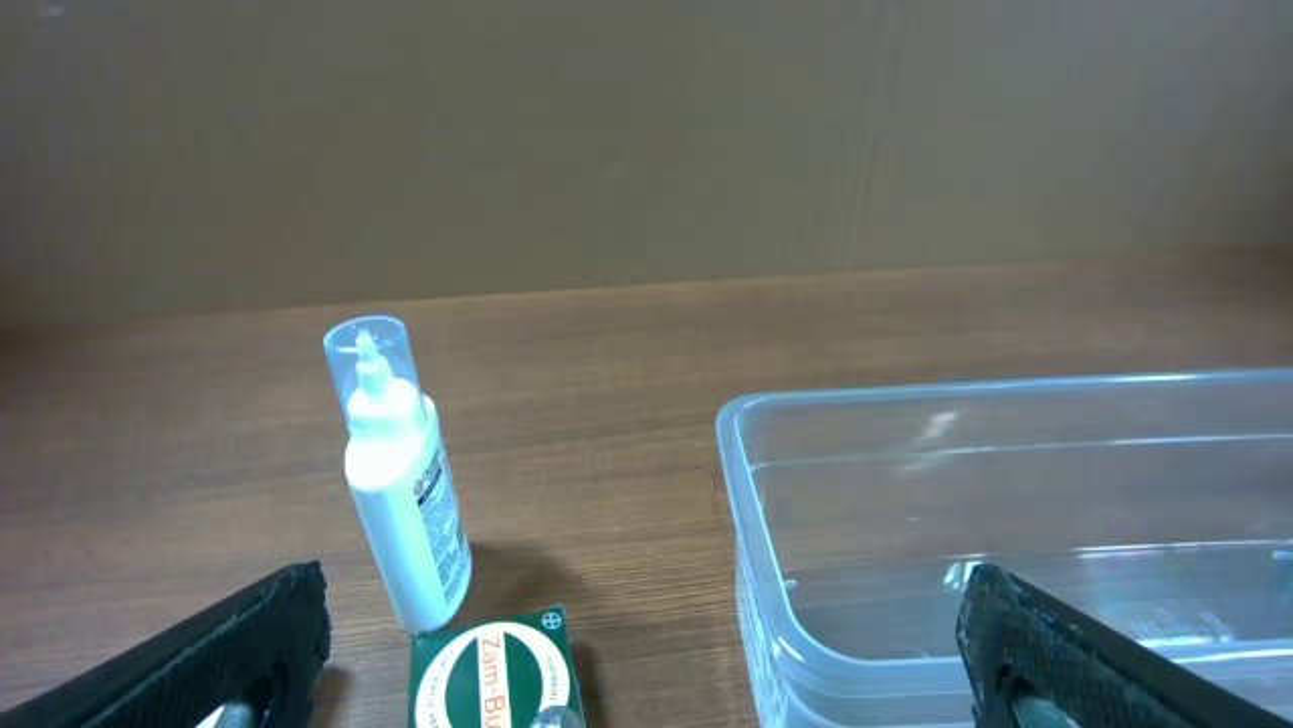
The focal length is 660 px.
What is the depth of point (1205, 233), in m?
0.655
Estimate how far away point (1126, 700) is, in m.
0.063
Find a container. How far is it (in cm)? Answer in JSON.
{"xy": [1093, 482], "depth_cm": 30.3}
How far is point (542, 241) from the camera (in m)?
0.592
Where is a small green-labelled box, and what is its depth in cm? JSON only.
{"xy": [495, 678], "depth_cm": 24.1}
